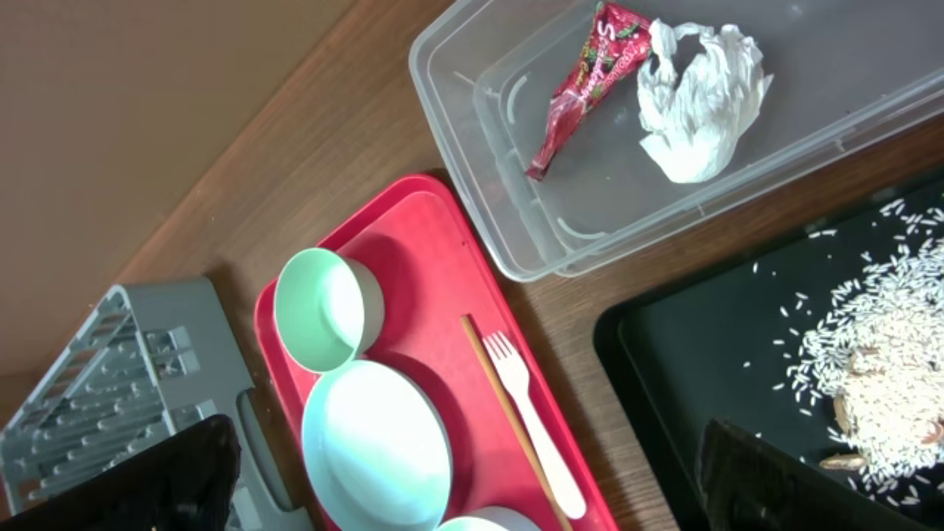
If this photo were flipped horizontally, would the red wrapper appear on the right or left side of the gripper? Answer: left
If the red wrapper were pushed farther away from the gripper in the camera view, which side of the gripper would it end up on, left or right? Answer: right
